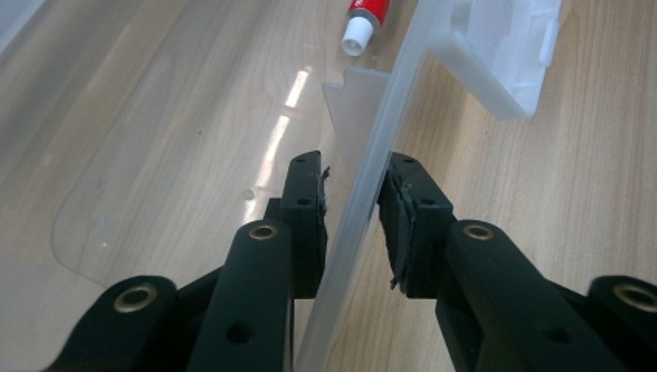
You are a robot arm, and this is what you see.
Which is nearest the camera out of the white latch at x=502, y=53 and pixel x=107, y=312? pixel x=107, y=312
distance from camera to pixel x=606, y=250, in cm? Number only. 15.0
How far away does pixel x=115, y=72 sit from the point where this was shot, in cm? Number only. 22.6
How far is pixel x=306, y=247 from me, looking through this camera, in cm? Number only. 8.3
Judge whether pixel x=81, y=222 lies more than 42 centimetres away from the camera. no
